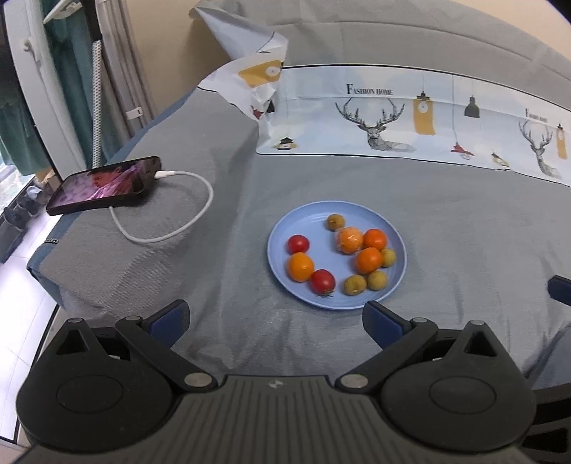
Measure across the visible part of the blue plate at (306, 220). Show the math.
True span ≈ 19.5 cm
Opposite edges: (267, 255), (406, 255)
Span in pixels = 406 - 267 = 139 px
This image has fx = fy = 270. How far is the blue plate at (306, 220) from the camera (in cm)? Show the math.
Distance = focal length · true span / span in pixels = 270 · 19.5 / 139 = 37.9 cm
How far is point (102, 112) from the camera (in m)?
0.614
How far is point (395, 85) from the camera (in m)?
0.566
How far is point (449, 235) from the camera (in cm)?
38.7
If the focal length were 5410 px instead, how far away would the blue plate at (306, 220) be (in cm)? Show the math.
Distance = focal length · true span / span in pixels = 5410 · 19.5 / 139 = 759.0 cm
